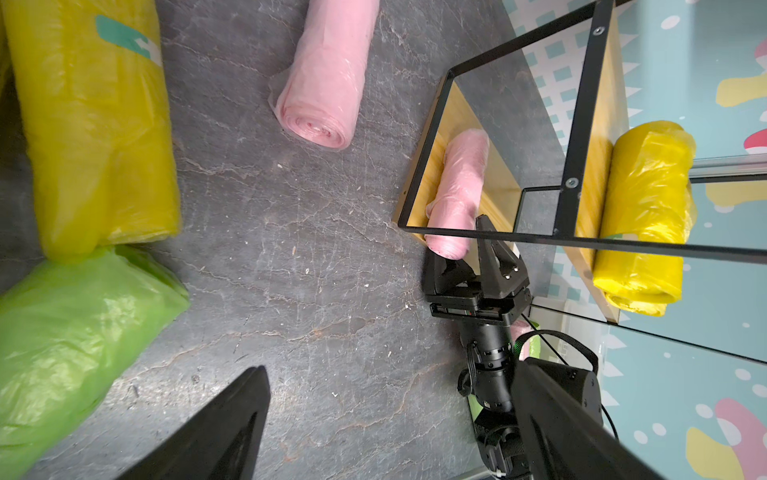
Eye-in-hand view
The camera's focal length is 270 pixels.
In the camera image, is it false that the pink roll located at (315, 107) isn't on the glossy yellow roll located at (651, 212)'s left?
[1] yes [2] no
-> [1] yes
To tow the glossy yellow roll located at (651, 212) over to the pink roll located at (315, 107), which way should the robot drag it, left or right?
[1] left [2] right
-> [1] left
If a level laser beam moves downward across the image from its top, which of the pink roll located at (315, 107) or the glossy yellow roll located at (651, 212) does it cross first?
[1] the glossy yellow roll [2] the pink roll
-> [2] the pink roll
